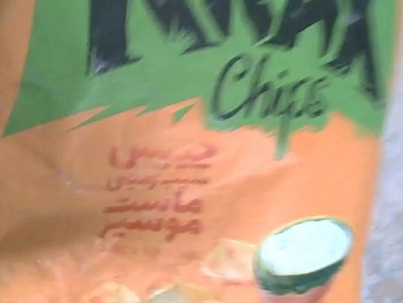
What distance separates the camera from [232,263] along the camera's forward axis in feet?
0.415

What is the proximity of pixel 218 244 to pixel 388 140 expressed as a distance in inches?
5.00

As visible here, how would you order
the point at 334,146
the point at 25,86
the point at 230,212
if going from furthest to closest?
the point at 334,146 > the point at 230,212 > the point at 25,86

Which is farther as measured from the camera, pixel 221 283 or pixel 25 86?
pixel 221 283

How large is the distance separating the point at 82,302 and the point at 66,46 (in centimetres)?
6.2

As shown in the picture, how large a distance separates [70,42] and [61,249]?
4.8 centimetres

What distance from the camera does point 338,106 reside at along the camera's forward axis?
145 mm

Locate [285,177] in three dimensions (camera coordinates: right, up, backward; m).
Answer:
(0.022, -0.007, -0.133)

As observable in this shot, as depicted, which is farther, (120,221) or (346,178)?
(346,178)

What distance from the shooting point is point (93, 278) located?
0.378 ft

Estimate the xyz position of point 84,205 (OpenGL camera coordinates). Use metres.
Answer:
(-0.027, -0.013, -0.110)

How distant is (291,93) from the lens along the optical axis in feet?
0.433

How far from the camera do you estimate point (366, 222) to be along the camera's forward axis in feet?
0.548

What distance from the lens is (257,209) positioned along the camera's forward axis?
0.422 feet

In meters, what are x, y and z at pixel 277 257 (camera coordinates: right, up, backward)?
(0.021, -0.030, -0.136)

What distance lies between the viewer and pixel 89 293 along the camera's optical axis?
116 millimetres

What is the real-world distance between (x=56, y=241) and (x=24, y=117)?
0.030 meters

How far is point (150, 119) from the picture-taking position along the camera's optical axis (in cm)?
11.1

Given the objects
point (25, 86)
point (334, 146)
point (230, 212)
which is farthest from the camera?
point (334, 146)

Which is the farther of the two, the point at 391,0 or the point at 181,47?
the point at 391,0

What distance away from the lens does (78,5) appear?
0.102 meters

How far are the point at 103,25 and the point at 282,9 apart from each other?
5.0cm

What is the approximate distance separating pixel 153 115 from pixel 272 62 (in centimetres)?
3.6
